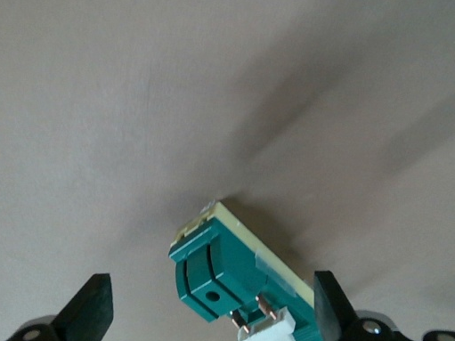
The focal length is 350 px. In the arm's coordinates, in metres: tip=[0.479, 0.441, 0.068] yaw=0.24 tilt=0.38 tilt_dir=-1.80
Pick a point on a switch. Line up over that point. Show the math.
Switch: at (234, 280)
Going straight down, the gripper lands at: (237, 197)
Offset right in the picture ~ 0.006 m
Offset up in the picture ~ -0.027 m
Picture right, in the arm's axes = (cos(yaw), sin(yaw)) = (cos(0.24), sin(0.24)) = (0.971, 0.238)
Picture up, in the arm's axes = (-sin(yaw), cos(yaw)) = (-0.238, 0.971)
Move = offset right * picture right + offset up * picture up = 0.006 * (0.971, 0.238) + (-0.027) * (-0.238, 0.971) = (0.012, -0.025) m
New position = tip + move = (0.479, 0.441) + (0.012, -0.025) = (0.491, 0.416) m
Distance to move = sqrt(0.012**2 + (-0.025)**2) = 0.028 m
Lined up to begin with (within 0.02 m)? 0.028 >= 0.02, so no
